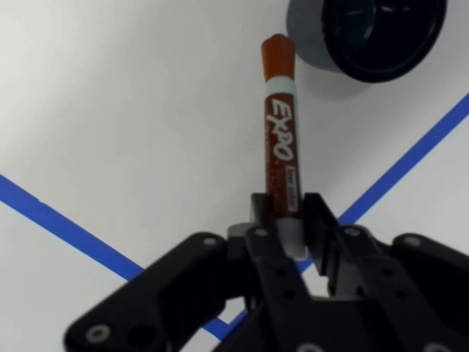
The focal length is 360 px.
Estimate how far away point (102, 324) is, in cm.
8.4
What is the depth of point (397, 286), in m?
0.092
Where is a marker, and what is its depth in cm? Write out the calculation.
Position in the image: (281, 167)
Edges: (265, 148), (297, 146)
Span in the image = sqrt((297 - 265)^2 + (148 - 146)^2) = 32 px
Real span ≈ 1.7 cm
Depth = focal length * real span / span in the image = 360 * 1.7 / 32 = 19.1 cm
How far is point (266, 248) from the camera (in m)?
0.118
